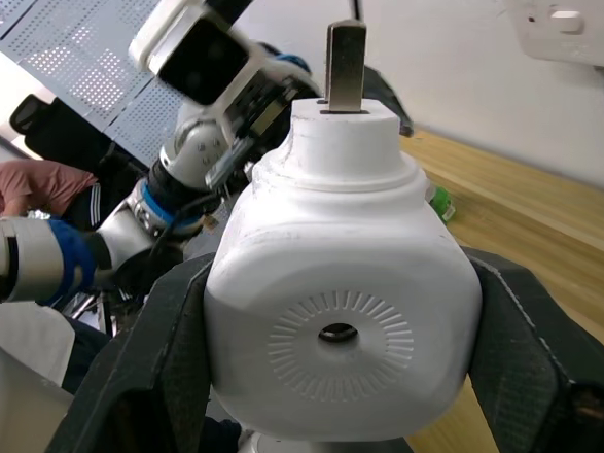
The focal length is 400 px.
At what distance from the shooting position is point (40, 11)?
977mm

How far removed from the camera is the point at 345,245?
72 millimetres

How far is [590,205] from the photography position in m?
0.367

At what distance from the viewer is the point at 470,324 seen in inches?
3.17

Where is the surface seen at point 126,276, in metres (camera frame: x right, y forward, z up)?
(-0.154, 0.350, -0.044)

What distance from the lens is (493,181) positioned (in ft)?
1.483

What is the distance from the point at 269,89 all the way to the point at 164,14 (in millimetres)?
58

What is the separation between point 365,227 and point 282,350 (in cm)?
3.1

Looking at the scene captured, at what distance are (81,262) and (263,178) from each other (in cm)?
29.7

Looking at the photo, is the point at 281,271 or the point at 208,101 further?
the point at 208,101

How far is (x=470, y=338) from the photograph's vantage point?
0.271 ft

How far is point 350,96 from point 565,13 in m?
0.221

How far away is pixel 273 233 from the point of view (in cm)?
7.3

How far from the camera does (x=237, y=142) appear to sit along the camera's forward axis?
0.700 feet

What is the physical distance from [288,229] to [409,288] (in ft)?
0.082

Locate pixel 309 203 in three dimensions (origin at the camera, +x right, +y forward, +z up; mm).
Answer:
(1, 76, 4)

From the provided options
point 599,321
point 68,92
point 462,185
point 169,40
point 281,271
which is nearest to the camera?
point 281,271

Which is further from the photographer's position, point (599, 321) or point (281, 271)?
point (599, 321)

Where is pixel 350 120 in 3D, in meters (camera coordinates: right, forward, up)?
(0.009, 0.073, 0.019)

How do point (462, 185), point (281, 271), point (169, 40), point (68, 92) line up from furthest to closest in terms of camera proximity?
1. point (68, 92)
2. point (462, 185)
3. point (169, 40)
4. point (281, 271)

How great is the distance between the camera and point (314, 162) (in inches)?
3.02

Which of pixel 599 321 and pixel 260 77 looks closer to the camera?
pixel 260 77

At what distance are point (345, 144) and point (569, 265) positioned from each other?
35.7 cm
